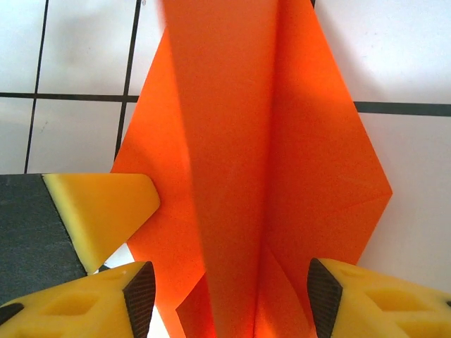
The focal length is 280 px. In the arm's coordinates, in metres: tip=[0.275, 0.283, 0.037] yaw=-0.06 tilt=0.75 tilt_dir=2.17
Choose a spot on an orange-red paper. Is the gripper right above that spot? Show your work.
Orange-red paper: at (284, 175)
Where the gripper would land: (259, 261)
Error right in the image ≈ 0.012 m
Error up in the image ≈ 0.034 m
Image right, in the arm's axes = (cos(yaw), sin(yaw)) = (cos(-0.06), sin(-0.06)) = (0.998, -0.060)
Image up, in the arm's axes = (-sin(yaw), cos(yaw)) = (0.060, 0.998)
Move = error right × image right + error up × image up = 0.012 × (0.998, -0.060) + 0.034 × (0.060, 0.998) = (0.014, 0.033) m
Goal = tip + move = (0.275, 0.283) + (0.014, 0.033) = (0.289, 0.316) m
Length of the move = √(0.014² + 0.033²) = 0.036 m
Lined up (within 0.02 m)? 0.036 ≥ 0.02, so no
